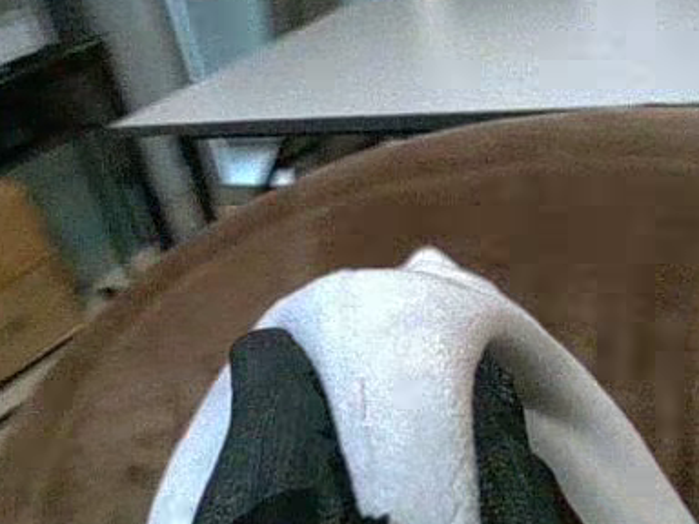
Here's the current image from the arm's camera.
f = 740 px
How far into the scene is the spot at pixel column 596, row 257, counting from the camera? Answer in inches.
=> 20.4 inches
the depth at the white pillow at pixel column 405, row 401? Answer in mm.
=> 66 millimetres
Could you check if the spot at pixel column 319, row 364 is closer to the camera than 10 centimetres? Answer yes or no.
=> Yes
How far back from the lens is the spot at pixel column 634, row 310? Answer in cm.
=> 50.2 centimetres
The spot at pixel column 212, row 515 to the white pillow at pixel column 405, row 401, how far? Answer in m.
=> 0.019 metres
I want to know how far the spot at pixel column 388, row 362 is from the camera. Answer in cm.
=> 6.9 centimetres
